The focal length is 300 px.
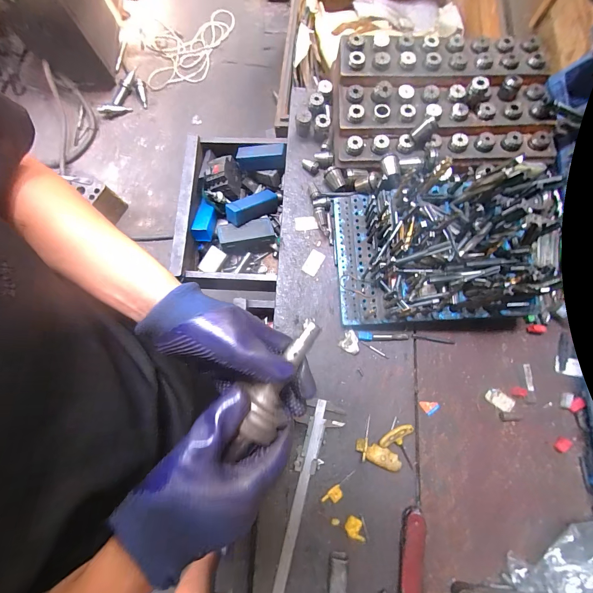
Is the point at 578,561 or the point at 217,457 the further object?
the point at 578,561

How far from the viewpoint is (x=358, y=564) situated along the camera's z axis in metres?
0.431

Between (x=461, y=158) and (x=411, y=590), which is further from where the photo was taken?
(x=461, y=158)

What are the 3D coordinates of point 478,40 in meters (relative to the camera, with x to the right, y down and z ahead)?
(0.316, -0.445, 0.517)

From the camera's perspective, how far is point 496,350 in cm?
49.6

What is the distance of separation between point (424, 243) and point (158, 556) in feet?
1.504

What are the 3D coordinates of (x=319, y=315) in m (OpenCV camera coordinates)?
(0.039, 0.033, 0.507)

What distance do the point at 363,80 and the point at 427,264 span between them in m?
0.348

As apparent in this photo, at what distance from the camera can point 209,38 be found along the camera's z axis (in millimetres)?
1538

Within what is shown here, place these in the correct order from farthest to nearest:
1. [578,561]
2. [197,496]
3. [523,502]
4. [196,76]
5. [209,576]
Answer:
[196,76] → [209,576] → [523,502] → [578,561] → [197,496]

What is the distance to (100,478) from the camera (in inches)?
10.01

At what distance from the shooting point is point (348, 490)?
45.6 centimetres

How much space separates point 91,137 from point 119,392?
1.716 meters

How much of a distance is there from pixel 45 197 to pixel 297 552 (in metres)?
0.548

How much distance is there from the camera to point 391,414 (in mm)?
476

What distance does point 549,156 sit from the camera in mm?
507

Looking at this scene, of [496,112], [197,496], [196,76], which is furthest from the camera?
[196,76]

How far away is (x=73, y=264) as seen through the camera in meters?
0.272

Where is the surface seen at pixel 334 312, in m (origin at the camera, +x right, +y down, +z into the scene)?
(0.066, 0.027, 0.512)

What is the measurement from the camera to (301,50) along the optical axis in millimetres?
770

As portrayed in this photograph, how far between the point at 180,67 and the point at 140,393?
5.975ft

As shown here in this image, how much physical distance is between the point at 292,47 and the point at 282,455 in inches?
36.68

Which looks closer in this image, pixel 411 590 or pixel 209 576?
pixel 411 590
